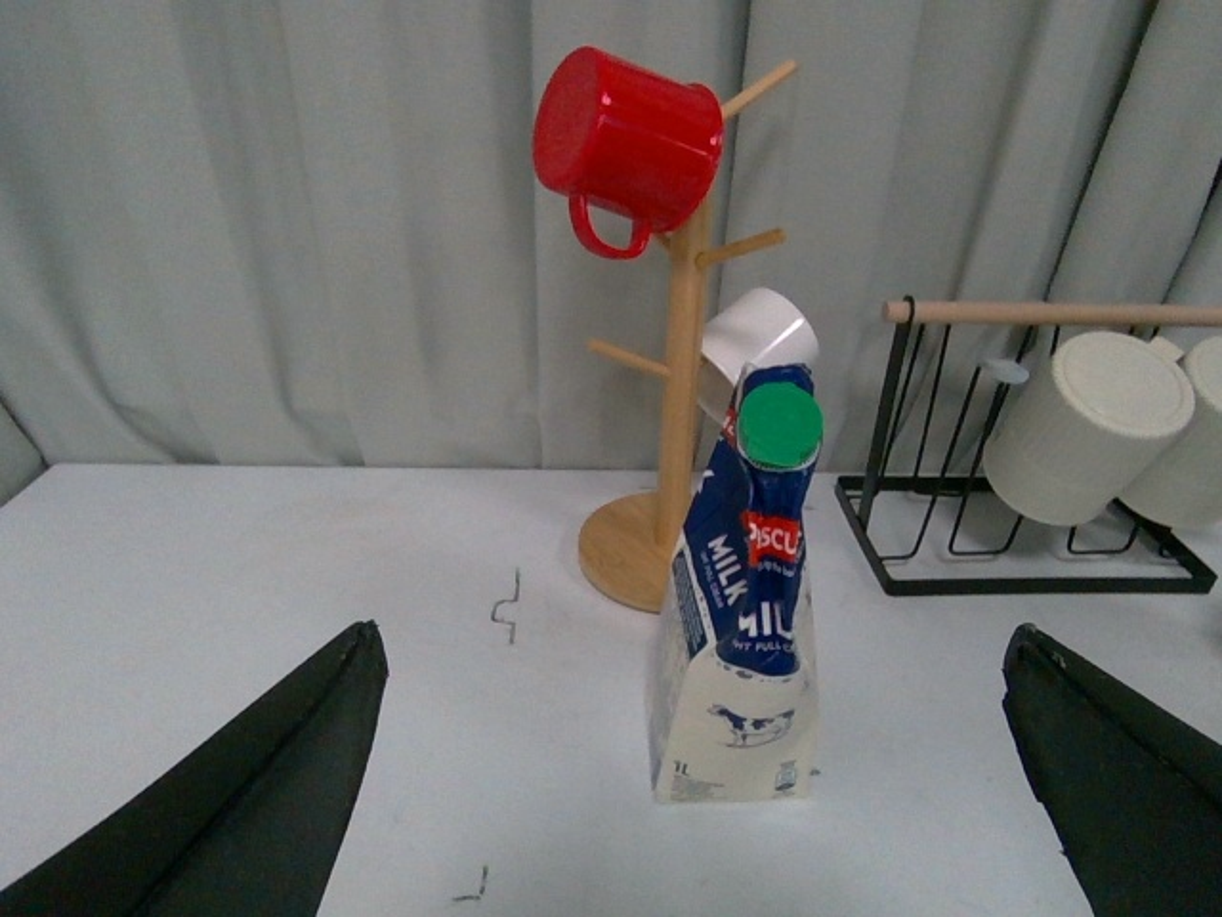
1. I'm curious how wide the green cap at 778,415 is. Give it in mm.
29 millimeters
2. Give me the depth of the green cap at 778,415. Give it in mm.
255 millimeters
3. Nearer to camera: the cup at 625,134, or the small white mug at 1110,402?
The cup
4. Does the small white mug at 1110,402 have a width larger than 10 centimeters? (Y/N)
N
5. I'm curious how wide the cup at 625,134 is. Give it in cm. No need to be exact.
9 centimeters
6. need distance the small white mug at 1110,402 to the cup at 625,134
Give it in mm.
297 millimeters
